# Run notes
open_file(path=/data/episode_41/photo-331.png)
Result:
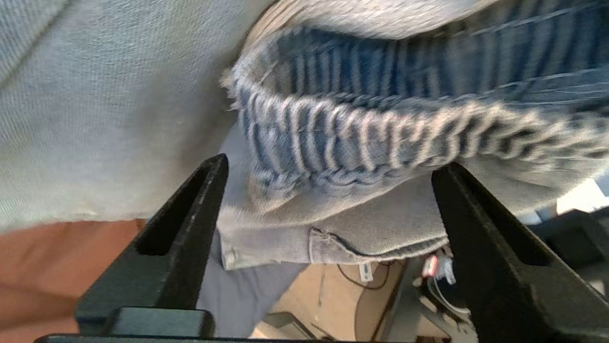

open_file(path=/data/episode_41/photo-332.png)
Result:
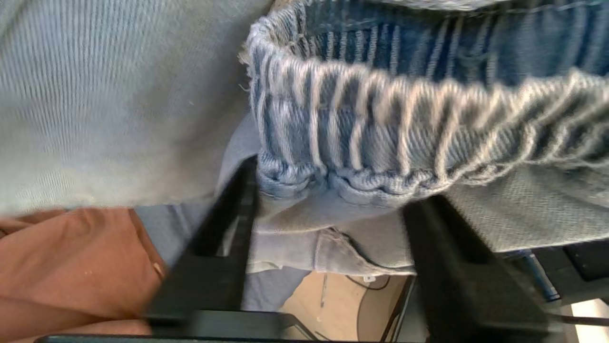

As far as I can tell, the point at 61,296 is 29.4 cm from the camera.
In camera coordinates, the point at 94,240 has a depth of 32.4 cm.
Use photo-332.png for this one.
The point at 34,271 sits 29.0 cm from the camera.
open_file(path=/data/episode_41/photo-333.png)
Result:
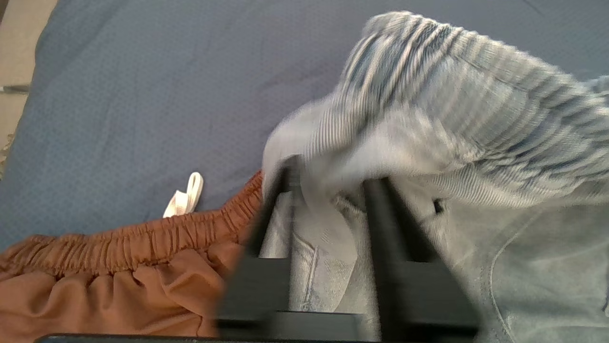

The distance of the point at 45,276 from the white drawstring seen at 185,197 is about 13.6 cm.
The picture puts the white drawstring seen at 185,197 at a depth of 33.1 cm.
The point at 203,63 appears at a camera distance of 45.5 cm.
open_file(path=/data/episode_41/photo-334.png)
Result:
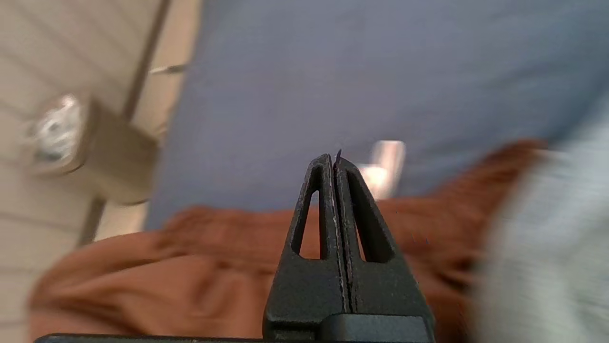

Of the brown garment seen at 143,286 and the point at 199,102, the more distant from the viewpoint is the point at 199,102.
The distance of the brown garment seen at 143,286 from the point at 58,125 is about 87.6 cm.
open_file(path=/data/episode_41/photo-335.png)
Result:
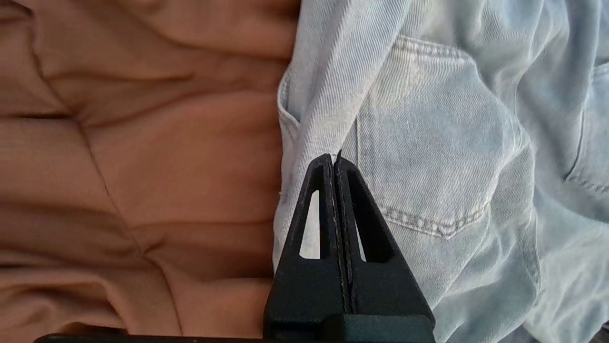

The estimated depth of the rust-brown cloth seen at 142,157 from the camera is 18.7 cm.
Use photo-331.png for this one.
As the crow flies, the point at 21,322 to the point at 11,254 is 6.5 cm.
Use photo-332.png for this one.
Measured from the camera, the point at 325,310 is 118.4 cm away.
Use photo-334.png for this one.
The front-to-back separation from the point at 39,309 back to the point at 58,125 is 62.6 cm.
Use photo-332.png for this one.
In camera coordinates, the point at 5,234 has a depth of 29.3 cm.
